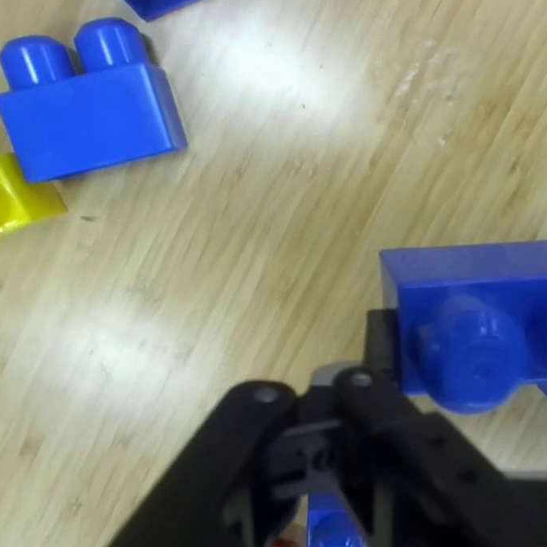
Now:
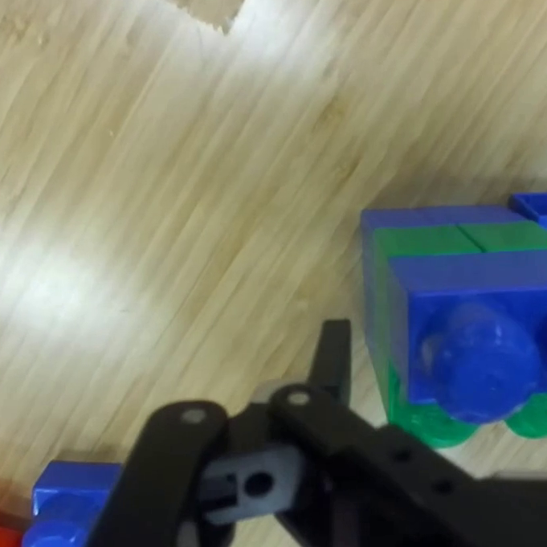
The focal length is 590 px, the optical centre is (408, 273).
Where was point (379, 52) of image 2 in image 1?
out of view
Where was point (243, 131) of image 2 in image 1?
[453, 219]
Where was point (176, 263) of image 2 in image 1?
hidden
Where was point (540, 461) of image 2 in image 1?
out of view
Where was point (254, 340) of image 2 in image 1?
hidden
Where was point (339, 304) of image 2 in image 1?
hidden
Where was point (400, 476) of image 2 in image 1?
on the gripper
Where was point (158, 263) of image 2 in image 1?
hidden
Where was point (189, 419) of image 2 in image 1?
on the gripper
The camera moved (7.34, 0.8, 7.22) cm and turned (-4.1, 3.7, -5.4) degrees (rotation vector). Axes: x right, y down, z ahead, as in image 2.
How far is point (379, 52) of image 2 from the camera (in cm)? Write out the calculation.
Match in image 1: out of view, so can't triangulate
Depth ≈ 23.7 cm
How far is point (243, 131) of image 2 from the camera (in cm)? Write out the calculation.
Match in image 1: (453, 219)
Lens distortion: small
Without the rotation = (453, 219) rotated by (4.1, -3.7, 5.4) degrees = (422, 179)
Disparity in x = 422 − 243 = 179 px
Pixels from centre = 422 − 408 = 14 px
Depth = (focal length × move right − pixels from centre × move ahead) ÷ disparity = (590 × 7.34 − 14 × 7.22) ÷ 179 = (4330.6 − 101.08) ÷ 179 = 4229.52 ÷ 179 = 23.6 cm
